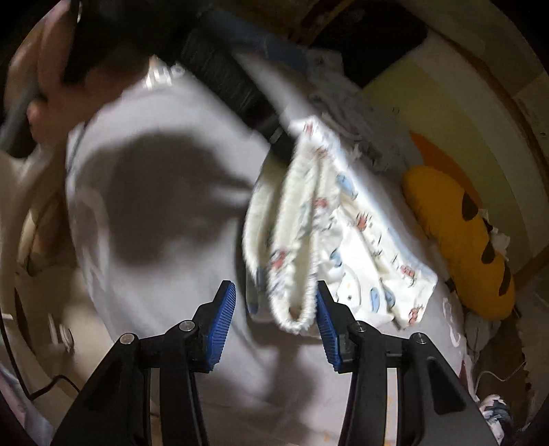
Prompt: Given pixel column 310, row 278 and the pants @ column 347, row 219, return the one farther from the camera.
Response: pants @ column 347, row 219

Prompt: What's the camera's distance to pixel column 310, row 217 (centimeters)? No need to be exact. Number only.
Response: 11

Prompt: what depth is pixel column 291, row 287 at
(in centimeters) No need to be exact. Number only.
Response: 10

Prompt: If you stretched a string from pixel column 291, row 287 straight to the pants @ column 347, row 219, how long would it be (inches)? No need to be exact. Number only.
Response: 5

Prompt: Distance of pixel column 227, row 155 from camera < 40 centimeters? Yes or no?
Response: Yes

